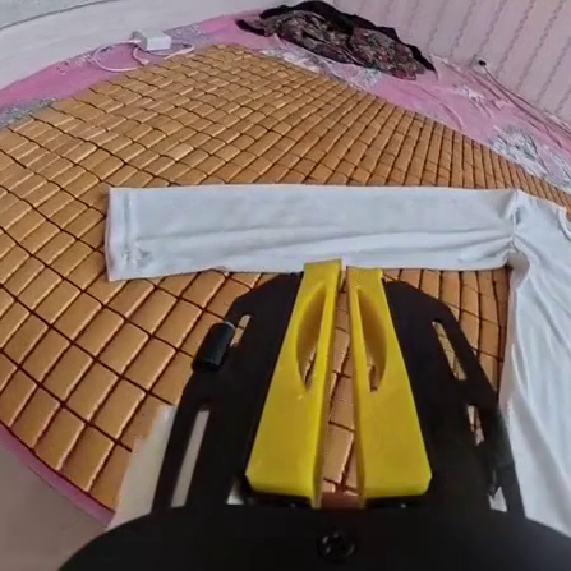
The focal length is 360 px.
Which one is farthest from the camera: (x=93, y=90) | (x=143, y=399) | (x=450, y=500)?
(x=93, y=90)

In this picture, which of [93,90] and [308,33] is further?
[308,33]

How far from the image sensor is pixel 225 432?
0.072m

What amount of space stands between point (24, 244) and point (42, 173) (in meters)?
0.139

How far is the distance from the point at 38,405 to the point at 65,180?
31.3 cm

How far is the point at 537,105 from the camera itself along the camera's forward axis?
169.2 centimetres

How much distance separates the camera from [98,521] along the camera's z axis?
0.241 m

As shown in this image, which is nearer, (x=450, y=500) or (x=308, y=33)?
(x=450, y=500)

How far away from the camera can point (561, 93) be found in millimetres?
1625

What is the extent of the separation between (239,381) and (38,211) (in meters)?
0.461

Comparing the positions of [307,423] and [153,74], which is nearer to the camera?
[307,423]

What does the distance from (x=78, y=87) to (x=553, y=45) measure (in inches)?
96.12

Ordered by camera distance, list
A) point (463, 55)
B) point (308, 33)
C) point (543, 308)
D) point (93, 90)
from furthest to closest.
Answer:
point (463, 55) > point (308, 33) > point (93, 90) > point (543, 308)

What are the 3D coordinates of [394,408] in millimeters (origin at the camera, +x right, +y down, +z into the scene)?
(23, 27, 73)

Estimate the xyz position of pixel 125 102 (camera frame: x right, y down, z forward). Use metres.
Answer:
(-0.321, -0.341, 0.614)

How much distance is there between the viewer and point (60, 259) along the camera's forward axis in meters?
0.369

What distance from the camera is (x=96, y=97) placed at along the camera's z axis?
61.0 cm

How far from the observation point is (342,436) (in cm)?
30.3

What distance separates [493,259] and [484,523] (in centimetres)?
55.4

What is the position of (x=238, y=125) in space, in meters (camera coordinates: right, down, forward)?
(-0.095, -0.293, 0.631)

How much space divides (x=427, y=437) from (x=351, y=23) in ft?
5.170

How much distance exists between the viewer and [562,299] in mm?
481

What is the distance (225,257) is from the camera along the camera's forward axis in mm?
415
